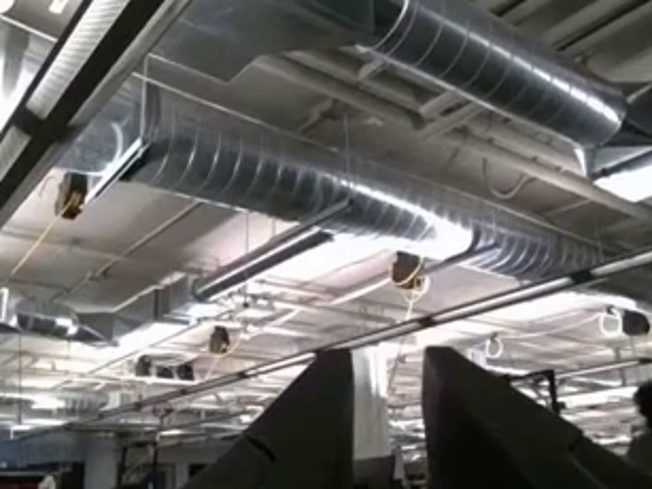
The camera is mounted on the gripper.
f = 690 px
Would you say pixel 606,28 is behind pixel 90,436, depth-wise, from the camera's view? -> No.
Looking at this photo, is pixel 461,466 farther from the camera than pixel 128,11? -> No.
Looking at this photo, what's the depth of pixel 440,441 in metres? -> Roughly 0.09 m.
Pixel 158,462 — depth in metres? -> Roughly 5.24 m.
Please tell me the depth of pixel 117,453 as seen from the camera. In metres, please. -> Roughly 5.30 m.
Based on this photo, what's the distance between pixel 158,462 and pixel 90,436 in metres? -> Roughly 0.61 m.
